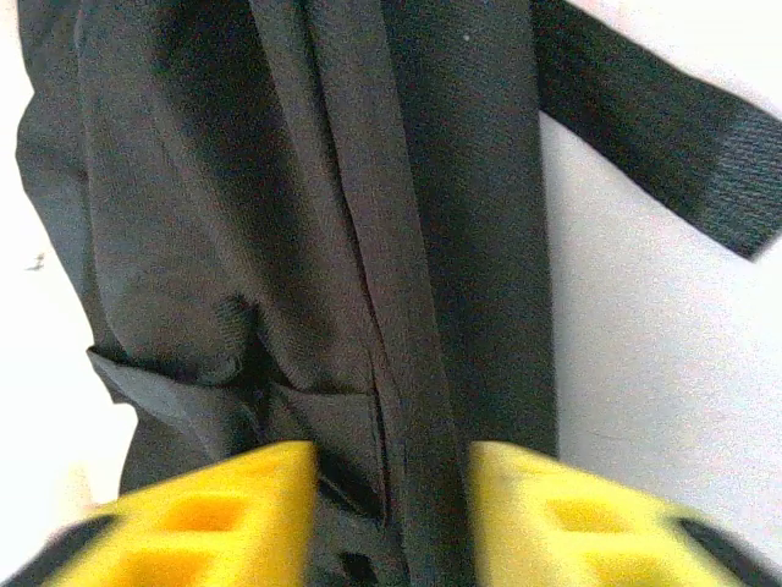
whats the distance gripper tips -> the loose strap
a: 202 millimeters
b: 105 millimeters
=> b: 105 millimeters
